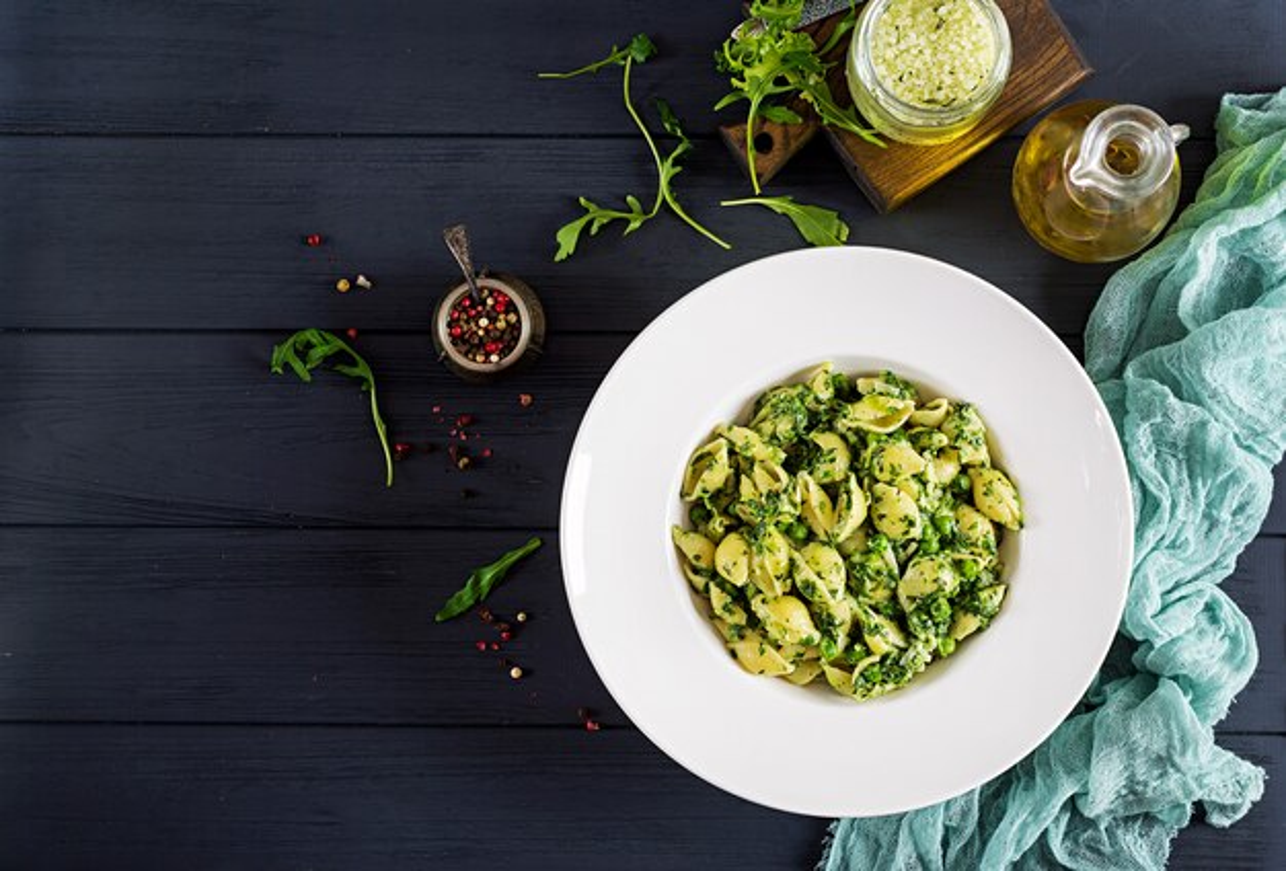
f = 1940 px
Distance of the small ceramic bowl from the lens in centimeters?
I'd estimate 96.3cm.
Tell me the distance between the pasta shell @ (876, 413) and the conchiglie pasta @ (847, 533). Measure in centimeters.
roughly 5.7cm
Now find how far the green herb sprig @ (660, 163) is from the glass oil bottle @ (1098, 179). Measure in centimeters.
Around 22.0cm.
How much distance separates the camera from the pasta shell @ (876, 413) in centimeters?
89.5cm or so.
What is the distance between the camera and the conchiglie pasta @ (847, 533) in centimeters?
About 89.7cm.
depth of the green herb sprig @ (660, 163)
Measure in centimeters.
Its depth is about 99.0cm.
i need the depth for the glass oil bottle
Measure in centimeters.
The depth is 91.4cm.
